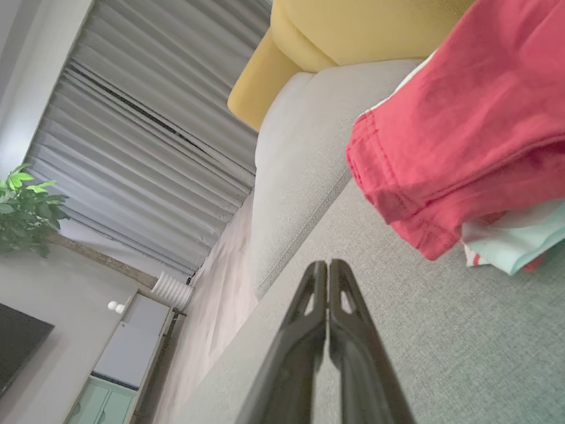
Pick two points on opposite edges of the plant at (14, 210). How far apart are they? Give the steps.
Real span: about 67.2 cm
Edge pixels: (10, 172), (19, 250)
Span in the image = sqrt((19 - 10)^2 + (250 - 172)^2) = 79 px
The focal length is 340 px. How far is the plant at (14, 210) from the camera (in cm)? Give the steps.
Depth = focal length * real span / span in the image = 340 * 67.2 / 79 = 289.2 cm
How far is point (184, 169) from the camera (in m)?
3.573
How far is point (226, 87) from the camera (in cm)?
329.3
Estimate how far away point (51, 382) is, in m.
2.218
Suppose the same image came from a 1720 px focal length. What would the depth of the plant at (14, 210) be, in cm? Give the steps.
Depth = focal length * real span / span in the image = 1720 * 67.2 / 79 = 1463.1 cm
